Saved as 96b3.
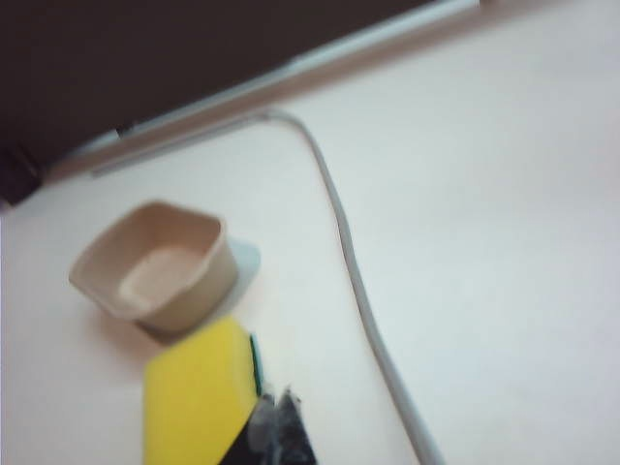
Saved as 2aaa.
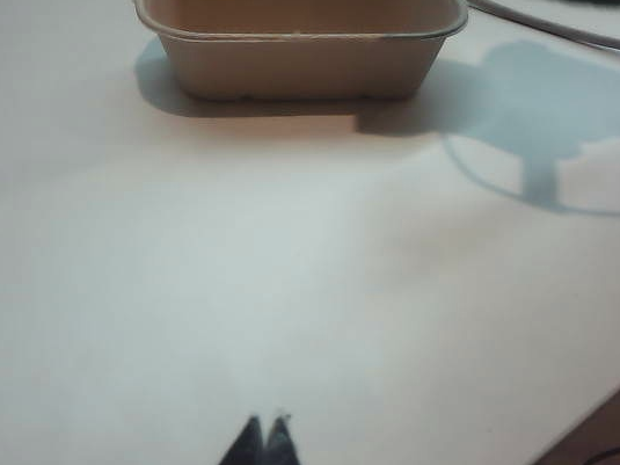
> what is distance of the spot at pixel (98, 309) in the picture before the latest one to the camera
45.9 centimetres
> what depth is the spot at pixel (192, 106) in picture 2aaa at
30.6 centimetres
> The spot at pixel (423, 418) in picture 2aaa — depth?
18.3 centimetres
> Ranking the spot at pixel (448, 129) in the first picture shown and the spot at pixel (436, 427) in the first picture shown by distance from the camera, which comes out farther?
the spot at pixel (448, 129) in the first picture shown
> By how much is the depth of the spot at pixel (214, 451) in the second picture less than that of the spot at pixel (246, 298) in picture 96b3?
17.8 centimetres
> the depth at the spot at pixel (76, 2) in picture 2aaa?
38.5 centimetres
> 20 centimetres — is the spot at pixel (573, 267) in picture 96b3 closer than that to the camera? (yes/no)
no
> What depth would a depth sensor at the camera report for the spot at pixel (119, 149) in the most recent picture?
27.7 centimetres
